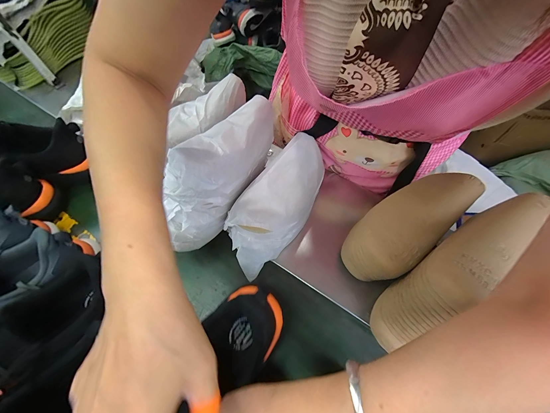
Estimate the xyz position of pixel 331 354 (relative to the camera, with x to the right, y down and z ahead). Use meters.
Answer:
(0.089, 0.234, 0.377)

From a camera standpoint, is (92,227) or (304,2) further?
(92,227)

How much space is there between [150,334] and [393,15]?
0.247 meters

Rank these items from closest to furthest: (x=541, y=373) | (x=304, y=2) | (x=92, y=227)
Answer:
(x=541, y=373)
(x=304, y=2)
(x=92, y=227)

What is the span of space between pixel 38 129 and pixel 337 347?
74.6cm

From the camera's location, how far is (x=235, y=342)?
33.4cm

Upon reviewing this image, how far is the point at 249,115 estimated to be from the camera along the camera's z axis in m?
0.383

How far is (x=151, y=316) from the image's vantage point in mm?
148

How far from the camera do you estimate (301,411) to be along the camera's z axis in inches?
7.47

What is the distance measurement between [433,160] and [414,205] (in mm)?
121

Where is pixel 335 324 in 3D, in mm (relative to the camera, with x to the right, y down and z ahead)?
(102, 198, 402)

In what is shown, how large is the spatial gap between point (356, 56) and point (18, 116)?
3.130ft

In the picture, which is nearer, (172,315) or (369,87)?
(172,315)

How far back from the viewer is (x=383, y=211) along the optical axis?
1.208 feet

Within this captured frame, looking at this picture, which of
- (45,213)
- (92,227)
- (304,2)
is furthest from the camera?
(92,227)

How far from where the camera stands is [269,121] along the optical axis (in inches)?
16.53

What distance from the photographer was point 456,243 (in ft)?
0.940

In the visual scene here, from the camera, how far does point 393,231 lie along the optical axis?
33.8 centimetres

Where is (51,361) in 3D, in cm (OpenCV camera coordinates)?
(-27.4, 19.0, 29.3)

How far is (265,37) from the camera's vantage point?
3.388ft

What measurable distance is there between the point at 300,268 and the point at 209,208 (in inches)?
7.55

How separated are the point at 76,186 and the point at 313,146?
1.871 feet
